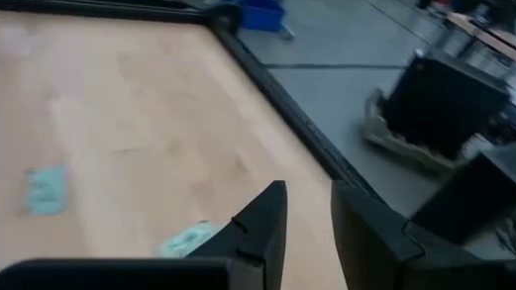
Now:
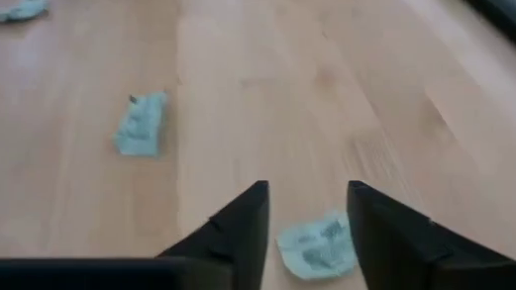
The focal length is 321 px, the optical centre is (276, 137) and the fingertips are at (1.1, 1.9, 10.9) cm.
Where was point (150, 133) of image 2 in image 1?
[57, 196]
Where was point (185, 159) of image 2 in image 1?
[87, 211]
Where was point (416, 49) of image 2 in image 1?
[228, 123]
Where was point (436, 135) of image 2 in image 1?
[243, 179]
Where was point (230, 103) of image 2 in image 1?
[110, 167]
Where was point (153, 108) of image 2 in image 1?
[53, 177]
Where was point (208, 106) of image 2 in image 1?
[95, 171]
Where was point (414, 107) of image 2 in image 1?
[230, 162]
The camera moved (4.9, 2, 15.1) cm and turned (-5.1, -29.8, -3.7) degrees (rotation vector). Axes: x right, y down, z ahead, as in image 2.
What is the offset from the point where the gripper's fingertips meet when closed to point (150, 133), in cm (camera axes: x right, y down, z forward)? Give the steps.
In image 1: (57, 196)
Lens distortion: small
Corrected for the turn = (57, 196) rotated by (5.1, 29.8, 3.7) degrees = (250, 152)
Shift in x = 250 - 150 = 100 px
Pixels from centre = 250 - 276 = -26 px
Depth = (focal length * move right - pixels from centre * move ahead) / shift = (321 * 4.9 - (-26) * 15.1) / 100 = (1572.9 - (-392.6)) / 100 = 1965.5 / 100 = 19.7 cm
Right of the camera = (x - centre x) * depth / focal length = (150 - 276) * 19.7 / 321 = -7.7 cm
Down from the camera = (y - centre y) * depth / focal length = (133 - 137) * 19.7 / 321 = -0.2 cm
Offset = (right, down, depth) - fingertips = (-7.7, -0.2, 19.7) - (1.1, 1.9, 10.9) = (-8.8, -2.1, 8.8) cm
Would closing now pinch that exact spot? no
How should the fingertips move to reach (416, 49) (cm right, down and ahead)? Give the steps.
In image 1: (228, 123)
Lens distortion: small
Corrected for the turn = (228, 123) rotated by (5.1, 29.8, 3.7) degrees = (404, 94)
Shift in y = 94 - 49 = 45 px
Pixels from centre = 94 - 137 = -43 px
Depth = (focal length * move down - pixels from centre * move ahead) / shift = (321 * 2 - (-43) * 15.1) / 45 = (642 - (-649.3)) / 45 = 1291.3 / 45 = 28.7 cm
Right of the camera ≈ 12.7 cm
Down from the camera ≈ -7.9 cm
Offset = (right, down, depth) - fingertips = (12.7, -7.9, 28.7) - (1.1, 1.9, 10.9) = (11.6, -9.8, 17.8) cm
Would closing now pinch that exact spot? no
